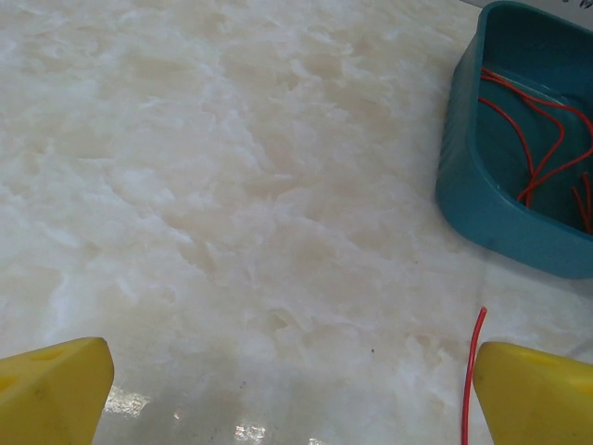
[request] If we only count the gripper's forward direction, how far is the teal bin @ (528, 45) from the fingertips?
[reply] 13 inches or so.
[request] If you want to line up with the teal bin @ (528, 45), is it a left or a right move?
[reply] It's right for the teal bin @ (528, 45).
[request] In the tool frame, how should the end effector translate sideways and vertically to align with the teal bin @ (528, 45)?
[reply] Move the gripper 9 inches to the right and 3 inches up.
